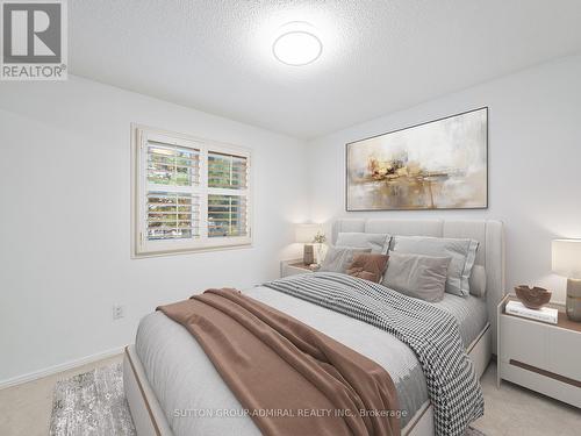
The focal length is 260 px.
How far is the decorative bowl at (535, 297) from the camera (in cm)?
183.9
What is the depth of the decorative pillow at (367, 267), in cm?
230.3
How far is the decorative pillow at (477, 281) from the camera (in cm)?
214.8
